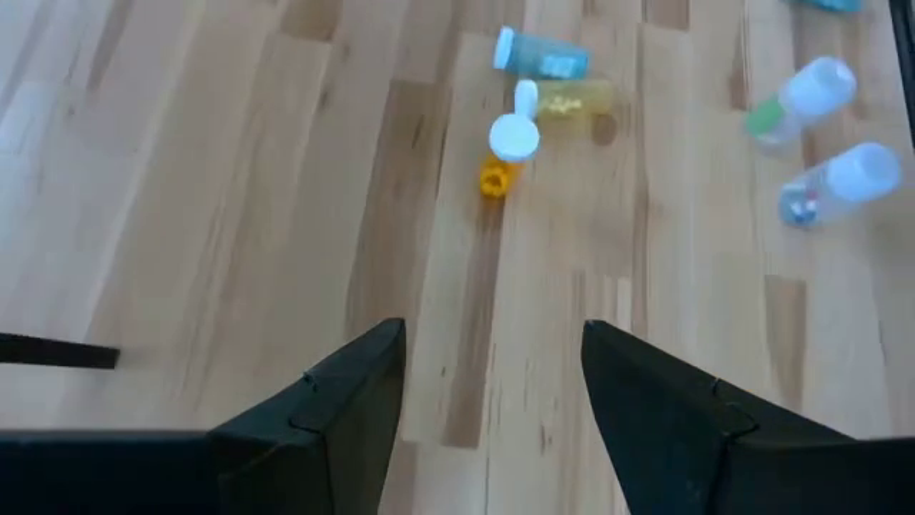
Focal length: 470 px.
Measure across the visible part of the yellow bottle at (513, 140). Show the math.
Actual size ≈ 8.0 cm
Endpoints: (500, 196), (528, 81)
Apparent size = √((528 - 500)² + (196 - 81)²) = 118 px
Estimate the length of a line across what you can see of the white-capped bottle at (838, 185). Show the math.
Actual size ≈ 3.5 cm
Endpoints: (826, 160), (850, 210)
Apparent size = √((850 - 826)² + (210 - 160)²) = 55 px
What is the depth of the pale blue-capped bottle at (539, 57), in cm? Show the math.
Actual size ≈ 6.5 cm
Endpoints: (497, 46), (586, 71)
Apparent size = √((586 - 497)² + (71 - 46)²) = 92 px
Distance from the camera = focal length × actual size / apparent size = 470 × 6.5 / 92 = 33.2 cm
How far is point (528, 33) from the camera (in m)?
0.34
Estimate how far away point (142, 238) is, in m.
0.27
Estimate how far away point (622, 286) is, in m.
0.29
